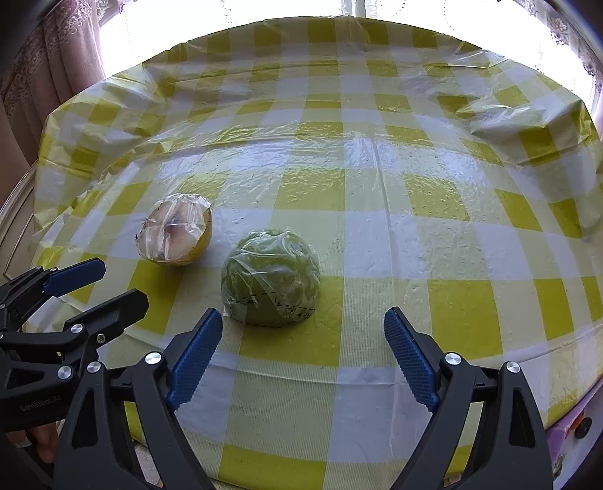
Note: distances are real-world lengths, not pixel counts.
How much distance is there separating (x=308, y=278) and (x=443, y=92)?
404mm

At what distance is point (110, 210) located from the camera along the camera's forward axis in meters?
0.213

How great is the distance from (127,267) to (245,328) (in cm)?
13.0

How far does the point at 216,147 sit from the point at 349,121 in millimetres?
174

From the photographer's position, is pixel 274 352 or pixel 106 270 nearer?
pixel 274 352

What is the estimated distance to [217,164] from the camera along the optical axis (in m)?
0.230

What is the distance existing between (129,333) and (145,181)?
7.88 inches

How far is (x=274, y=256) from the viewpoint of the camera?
0.117 m

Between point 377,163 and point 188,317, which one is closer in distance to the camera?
point 188,317

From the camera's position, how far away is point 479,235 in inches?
5.90

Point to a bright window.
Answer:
(245, 14)

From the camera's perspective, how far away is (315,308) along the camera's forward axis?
0.132 m

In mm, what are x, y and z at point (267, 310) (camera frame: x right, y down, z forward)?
(-18, 30, 113)

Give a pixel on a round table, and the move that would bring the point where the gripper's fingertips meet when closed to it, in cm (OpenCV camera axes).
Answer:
[377,234], offset (5.1, -4.8, 2.9)

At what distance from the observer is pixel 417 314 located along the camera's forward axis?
12.3 cm

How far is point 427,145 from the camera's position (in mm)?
227

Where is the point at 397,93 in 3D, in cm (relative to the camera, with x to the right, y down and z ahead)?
(15.8, -26.6, 30.3)

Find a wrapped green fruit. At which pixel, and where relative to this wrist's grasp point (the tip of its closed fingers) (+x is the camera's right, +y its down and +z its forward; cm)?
(270, 277), offset (-1.7, -2.3, -1.6)

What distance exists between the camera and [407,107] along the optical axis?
288 mm

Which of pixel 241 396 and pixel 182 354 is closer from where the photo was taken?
pixel 182 354
